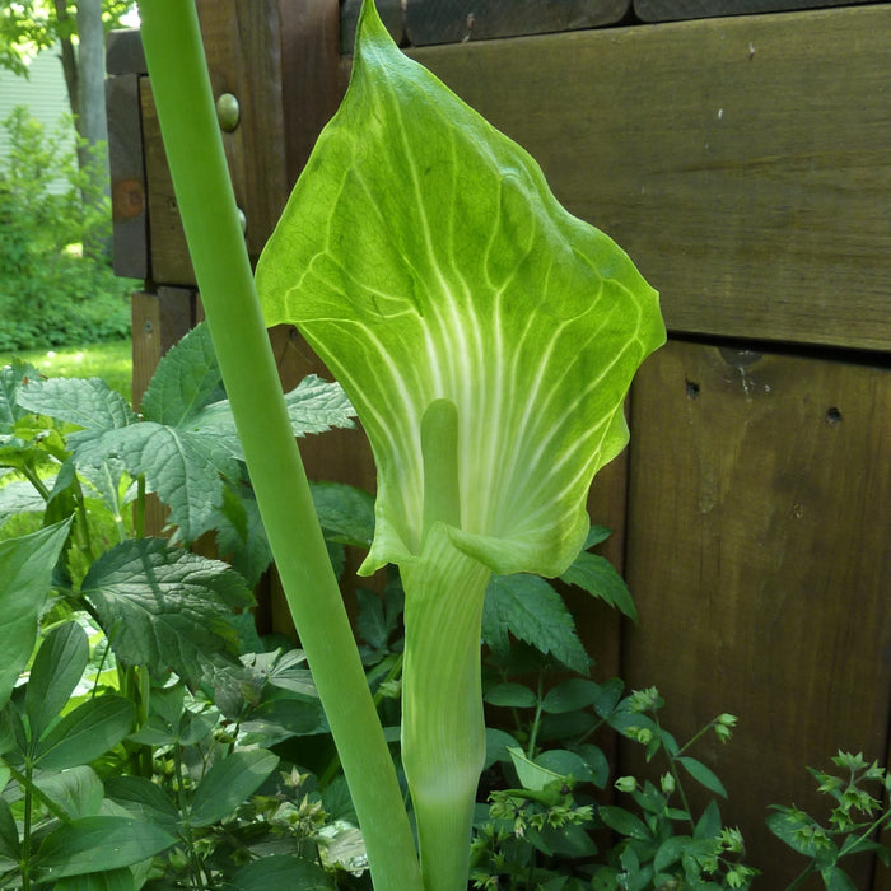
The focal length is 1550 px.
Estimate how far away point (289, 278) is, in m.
0.443
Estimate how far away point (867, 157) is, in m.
0.695
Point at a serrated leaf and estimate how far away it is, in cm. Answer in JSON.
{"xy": [166, 605], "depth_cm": 61.7}
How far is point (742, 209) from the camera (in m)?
0.736
